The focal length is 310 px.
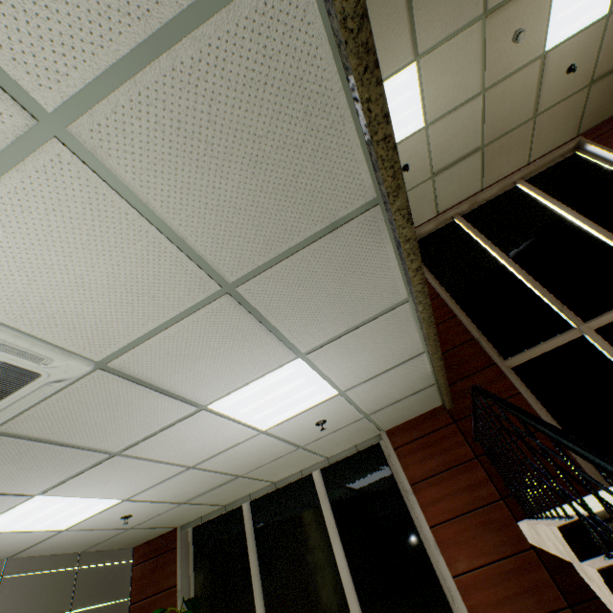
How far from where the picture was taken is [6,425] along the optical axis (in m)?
2.12

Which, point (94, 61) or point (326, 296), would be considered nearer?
point (94, 61)

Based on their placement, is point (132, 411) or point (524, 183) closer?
point (132, 411)

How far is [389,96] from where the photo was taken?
4605mm

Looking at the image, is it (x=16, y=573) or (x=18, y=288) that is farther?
(x=16, y=573)

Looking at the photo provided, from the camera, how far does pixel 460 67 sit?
15.1ft

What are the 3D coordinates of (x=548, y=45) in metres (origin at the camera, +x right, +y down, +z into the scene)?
(3.73, -4.03, 4.73)

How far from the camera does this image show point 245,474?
14.3 feet

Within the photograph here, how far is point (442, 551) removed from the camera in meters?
3.80

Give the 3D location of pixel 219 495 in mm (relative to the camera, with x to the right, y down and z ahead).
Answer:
(-1342, 2929, 4746)

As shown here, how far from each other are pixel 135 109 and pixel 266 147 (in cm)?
49

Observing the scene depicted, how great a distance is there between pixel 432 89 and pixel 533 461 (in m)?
5.44

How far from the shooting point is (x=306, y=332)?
233 cm

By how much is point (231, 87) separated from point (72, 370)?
70.8 inches

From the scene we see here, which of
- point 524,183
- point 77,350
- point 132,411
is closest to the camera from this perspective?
point 77,350

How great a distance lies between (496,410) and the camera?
4320mm

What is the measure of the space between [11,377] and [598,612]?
5.49 metres

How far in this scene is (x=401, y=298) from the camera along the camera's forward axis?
2365 mm

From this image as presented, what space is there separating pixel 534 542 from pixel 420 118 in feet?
18.9

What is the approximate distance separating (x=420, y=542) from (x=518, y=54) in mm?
7237

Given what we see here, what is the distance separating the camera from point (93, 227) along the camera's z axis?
4.38 feet

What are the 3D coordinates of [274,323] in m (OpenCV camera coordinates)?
(-0.22, 0.12, 2.14)

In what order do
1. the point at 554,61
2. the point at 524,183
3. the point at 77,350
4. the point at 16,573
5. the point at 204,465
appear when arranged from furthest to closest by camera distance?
the point at 524,183 → the point at 554,61 → the point at 16,573 → the point at 204,465 → the point at 77,350
